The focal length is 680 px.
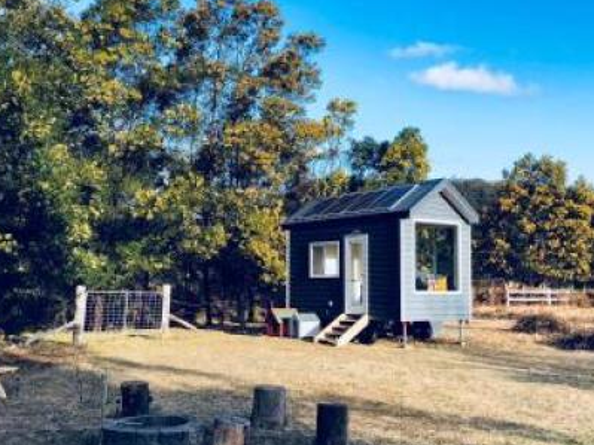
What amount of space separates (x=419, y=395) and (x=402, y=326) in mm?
8103

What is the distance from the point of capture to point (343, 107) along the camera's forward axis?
27.6m

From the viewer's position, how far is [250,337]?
20.2m

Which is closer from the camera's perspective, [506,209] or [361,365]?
[361,365]

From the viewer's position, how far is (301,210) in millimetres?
22098

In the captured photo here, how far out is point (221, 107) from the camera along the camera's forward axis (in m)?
26.9

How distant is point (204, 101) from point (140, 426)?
21.1 m

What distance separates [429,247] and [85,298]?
58.2 ft

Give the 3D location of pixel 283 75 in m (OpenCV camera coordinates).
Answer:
(-0.54, -5.85, 27.34)

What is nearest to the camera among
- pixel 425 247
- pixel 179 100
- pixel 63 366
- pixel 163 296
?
pixel 63 366

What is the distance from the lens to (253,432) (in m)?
7.25

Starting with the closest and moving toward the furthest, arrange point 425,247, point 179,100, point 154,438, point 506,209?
point 154,438 → point 179,100 → point 425,247 → point 506,209

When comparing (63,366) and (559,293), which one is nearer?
(63,366)

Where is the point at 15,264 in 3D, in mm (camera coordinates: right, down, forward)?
(-5557, 825, 13388)

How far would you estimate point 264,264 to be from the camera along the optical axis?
75.2 ft

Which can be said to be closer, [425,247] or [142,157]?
[142,157]

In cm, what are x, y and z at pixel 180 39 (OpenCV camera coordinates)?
(-445, -699, 2634)

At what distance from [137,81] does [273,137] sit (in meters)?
5.13

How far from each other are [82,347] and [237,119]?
13.2m

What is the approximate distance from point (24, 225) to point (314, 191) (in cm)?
1590

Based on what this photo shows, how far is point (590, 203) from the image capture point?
39773 mm

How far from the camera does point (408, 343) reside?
60.9 ft

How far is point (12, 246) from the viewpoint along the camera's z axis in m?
13.1
